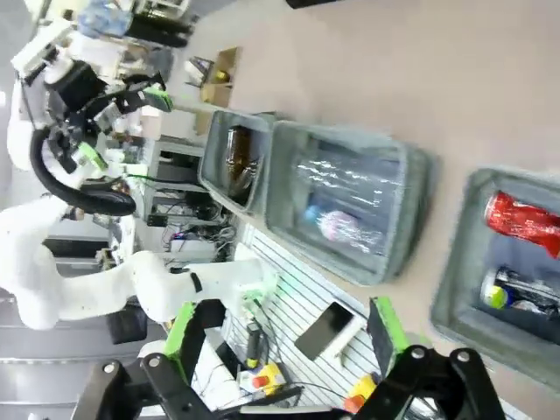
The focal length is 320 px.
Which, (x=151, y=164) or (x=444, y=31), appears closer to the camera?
(x=444, y=31)

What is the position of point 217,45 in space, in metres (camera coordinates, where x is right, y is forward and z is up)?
(-0.721, 3.176, 1.962)

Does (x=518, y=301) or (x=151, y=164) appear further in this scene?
(x=151, y=164)

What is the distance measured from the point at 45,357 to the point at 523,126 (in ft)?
15.230

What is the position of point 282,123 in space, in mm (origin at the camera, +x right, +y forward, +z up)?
(2, 555, 170)

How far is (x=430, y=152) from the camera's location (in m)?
0.449

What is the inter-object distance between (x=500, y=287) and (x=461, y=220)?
0.323 feet

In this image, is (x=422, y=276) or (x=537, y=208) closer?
(x=537, y=208)

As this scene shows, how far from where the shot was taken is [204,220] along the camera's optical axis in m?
2.466

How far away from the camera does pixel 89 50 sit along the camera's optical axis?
363.8 centimetres

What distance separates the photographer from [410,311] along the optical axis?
46.5cm

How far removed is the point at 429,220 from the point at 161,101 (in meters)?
0.405

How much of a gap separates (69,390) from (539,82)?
444.6 centimetres

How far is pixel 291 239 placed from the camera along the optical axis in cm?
58.6

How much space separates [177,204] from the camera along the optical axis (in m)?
2.446

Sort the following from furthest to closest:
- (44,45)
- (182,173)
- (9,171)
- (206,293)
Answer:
(9,171) → (182,173) → (206,293) → (44,45)

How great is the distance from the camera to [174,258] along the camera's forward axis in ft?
7.720

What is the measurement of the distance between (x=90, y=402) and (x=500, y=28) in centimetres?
59.2

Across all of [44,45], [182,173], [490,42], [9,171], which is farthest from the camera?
[9,171]

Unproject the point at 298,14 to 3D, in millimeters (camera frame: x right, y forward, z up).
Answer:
(47, 703, 528)

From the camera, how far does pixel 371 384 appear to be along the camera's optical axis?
0.613 m

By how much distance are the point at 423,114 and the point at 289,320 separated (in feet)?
2.213

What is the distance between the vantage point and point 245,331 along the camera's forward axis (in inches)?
41.39
